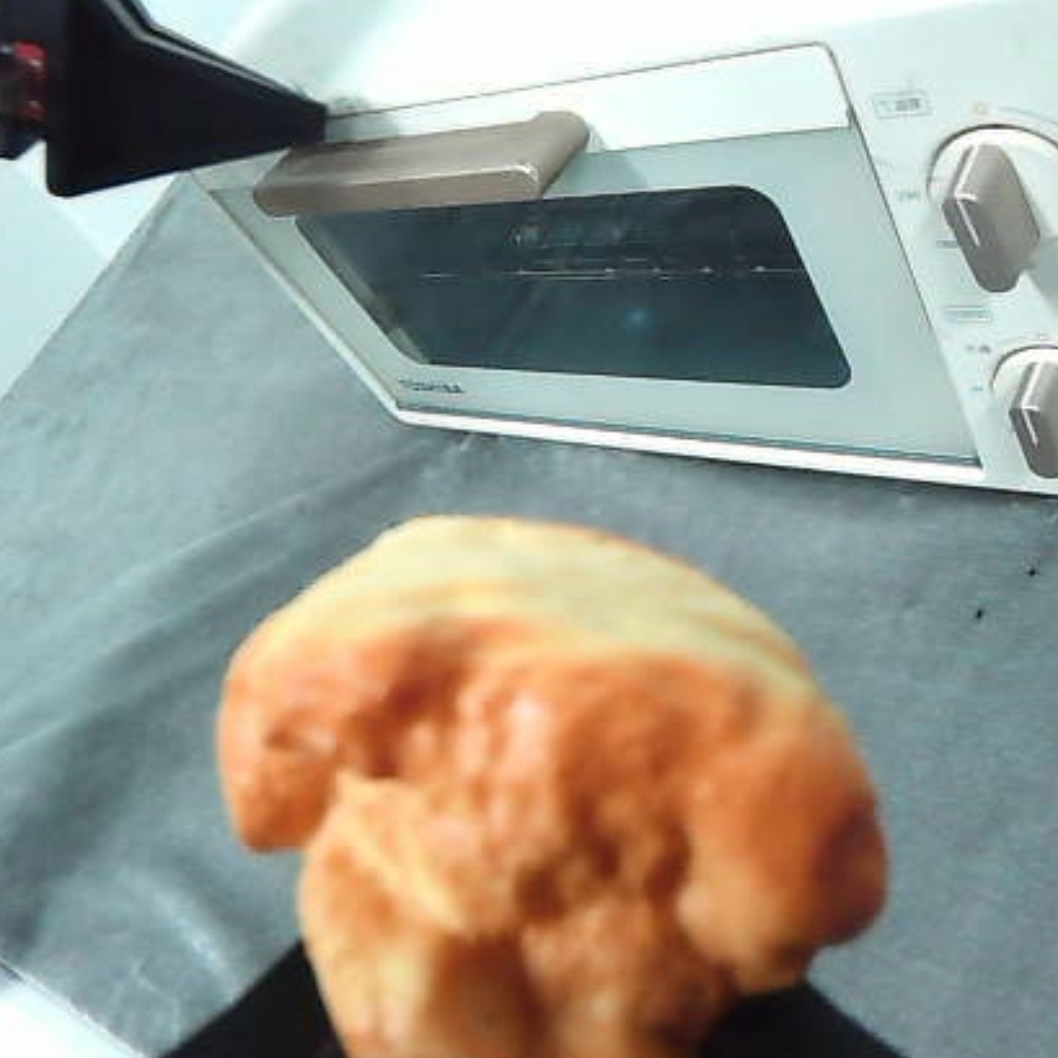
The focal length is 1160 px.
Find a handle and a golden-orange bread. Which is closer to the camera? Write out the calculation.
Handle: pixel (510, 159), depth ≈ 32.9 cm
Golden-orange bread: pixel (567, 785), depth ≈ 7.4 cm
Compare the depths: 7.4 < 32.9
Answer: golden-orange bread
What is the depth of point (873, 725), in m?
0.389
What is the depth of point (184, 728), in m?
0.567
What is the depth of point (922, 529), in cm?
42.1
